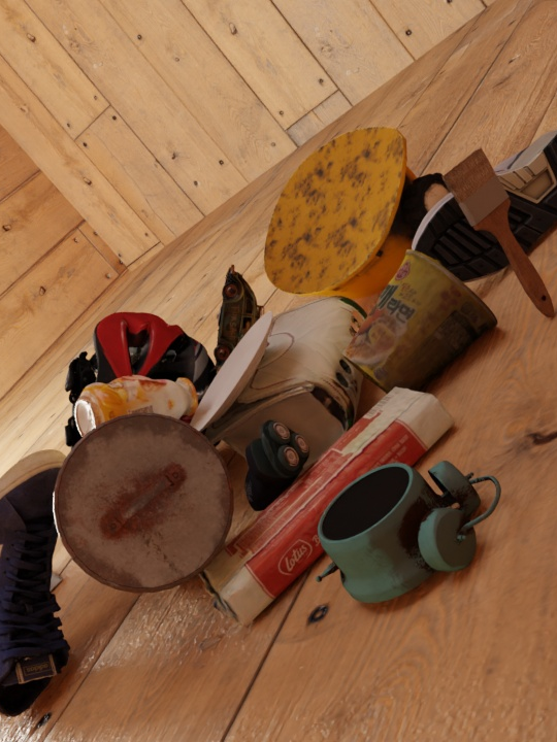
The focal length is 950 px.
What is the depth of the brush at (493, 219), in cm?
73.5
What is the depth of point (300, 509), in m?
0.71
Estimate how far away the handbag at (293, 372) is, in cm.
91.0
